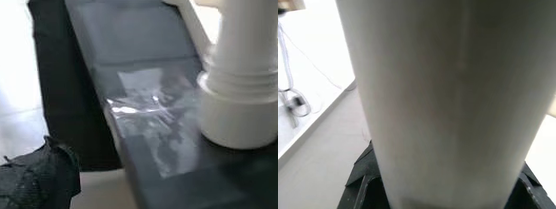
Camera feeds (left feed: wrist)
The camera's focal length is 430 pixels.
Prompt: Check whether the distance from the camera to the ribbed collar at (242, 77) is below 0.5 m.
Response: yes

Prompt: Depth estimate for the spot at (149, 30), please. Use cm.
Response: 46.7 cm

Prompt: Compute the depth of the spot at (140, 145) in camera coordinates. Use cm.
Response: 27.8 cm

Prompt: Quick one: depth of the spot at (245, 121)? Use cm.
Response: 25.7 cm

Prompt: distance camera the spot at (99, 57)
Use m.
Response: 0.406 m

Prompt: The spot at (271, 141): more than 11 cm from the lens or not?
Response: yes

